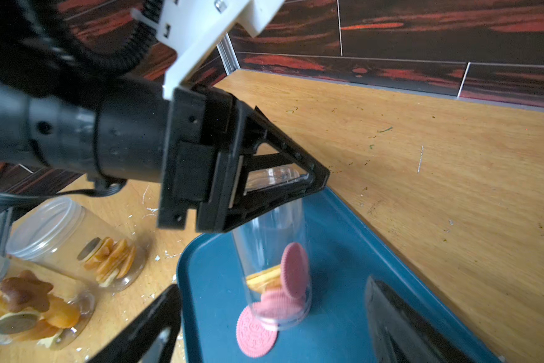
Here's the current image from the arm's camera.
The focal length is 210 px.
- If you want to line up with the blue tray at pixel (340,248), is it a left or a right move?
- right
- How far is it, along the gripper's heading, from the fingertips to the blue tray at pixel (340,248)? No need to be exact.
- 0.11m
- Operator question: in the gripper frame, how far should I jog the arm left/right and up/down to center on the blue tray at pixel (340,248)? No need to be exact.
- right by 0.08m / down by 0.09m
